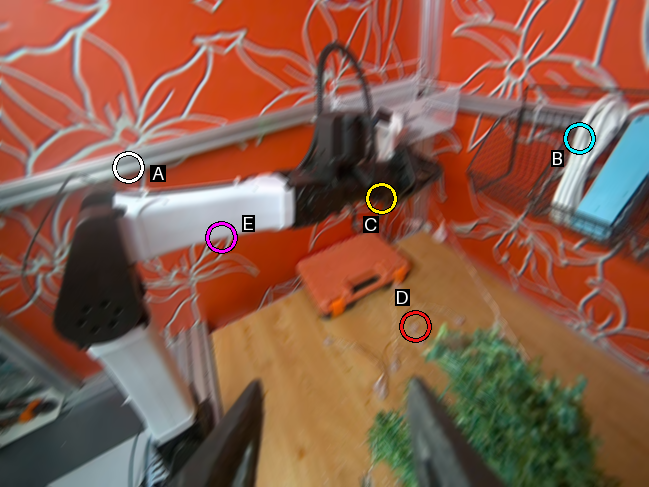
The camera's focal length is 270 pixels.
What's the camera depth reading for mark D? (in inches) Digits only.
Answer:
24.9
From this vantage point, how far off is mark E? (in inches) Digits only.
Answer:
12.6
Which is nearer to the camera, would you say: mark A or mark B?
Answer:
mark B
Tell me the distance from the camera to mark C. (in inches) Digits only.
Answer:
16.8
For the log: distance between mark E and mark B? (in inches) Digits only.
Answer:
20.3
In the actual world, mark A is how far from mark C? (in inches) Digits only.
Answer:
17.8
